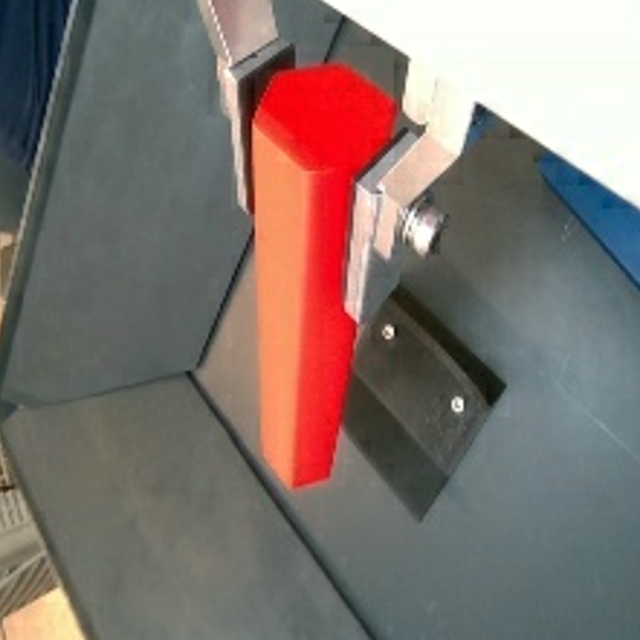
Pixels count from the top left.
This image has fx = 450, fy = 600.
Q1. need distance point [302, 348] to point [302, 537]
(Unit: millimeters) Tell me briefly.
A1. Approximately 363 millimetres.

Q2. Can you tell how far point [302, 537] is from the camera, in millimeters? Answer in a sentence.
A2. I'd estimate 482 millimetres.

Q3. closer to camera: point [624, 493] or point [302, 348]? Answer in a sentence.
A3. Point [302, 348] is closest.

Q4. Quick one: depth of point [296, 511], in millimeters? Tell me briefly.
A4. Somewhere near 486 millimetres.

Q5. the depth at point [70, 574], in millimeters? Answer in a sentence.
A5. The depth is 456 millimetres.

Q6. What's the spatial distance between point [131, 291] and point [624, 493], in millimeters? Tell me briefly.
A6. About 479 millimetres, straight-line.

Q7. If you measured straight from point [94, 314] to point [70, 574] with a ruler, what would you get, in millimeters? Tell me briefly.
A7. About 213 millimetres.

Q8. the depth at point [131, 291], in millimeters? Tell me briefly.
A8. Roughly 501 millimetres from the viewpoint.

